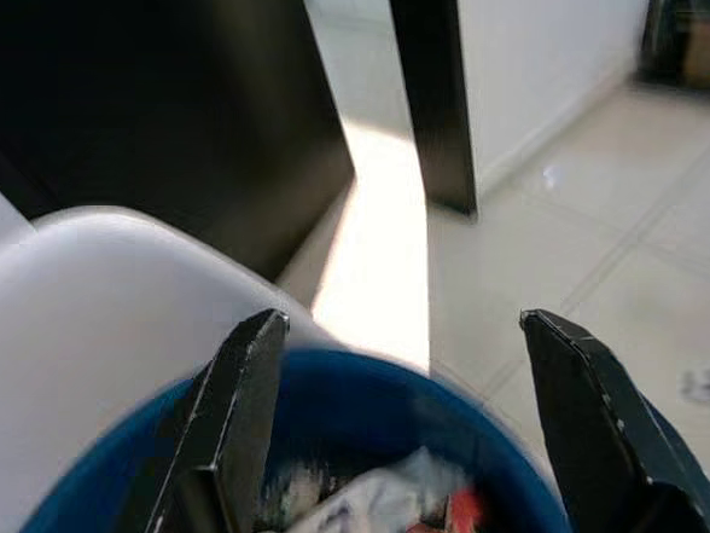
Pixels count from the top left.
lens-to-spot at [473, 521] distance ... 0.264 m
relative depth the spot at [77, 289] wrt the spot at [70, 531] ... 0.058 m
Distance (the spot at [77, 289], the spot at [267, 389]) ... 0.340 m
straight-line distance the spot at [4, 324] to the spot at [70, 531] ... 0.147 m
